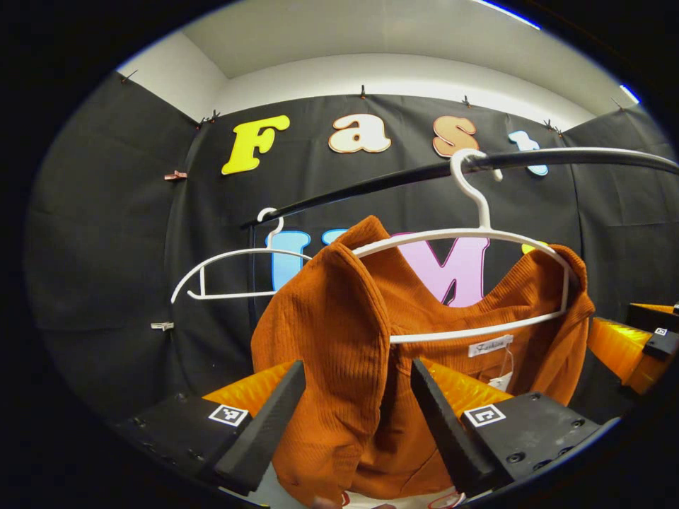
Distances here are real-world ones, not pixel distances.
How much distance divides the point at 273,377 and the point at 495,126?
1.13 m

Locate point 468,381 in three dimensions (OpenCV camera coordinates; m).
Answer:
(0.071, 0.082, 0.093)

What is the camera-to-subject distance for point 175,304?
0.78m

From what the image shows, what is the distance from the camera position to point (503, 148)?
628mm

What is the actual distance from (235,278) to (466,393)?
790 millimetres

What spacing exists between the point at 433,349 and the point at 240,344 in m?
0.74

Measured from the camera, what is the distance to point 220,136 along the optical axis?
83.6 cm

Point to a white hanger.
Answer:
(481, 232)

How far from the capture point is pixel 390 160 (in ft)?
2.30

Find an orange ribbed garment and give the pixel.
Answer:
(331, 318)

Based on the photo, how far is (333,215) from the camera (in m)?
0.71

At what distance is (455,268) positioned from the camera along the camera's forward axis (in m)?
0.62

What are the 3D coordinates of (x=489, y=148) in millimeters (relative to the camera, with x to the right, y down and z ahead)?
(566, -474, 639)

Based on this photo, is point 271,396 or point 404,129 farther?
point 404,129

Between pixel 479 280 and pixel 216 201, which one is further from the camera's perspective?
pixel 216 201

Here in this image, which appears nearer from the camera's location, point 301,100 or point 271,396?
point 271,396

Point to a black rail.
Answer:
(543, 159)

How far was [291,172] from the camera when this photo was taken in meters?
0.75

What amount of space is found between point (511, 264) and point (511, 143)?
0.58 meters

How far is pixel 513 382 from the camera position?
18.4 cm
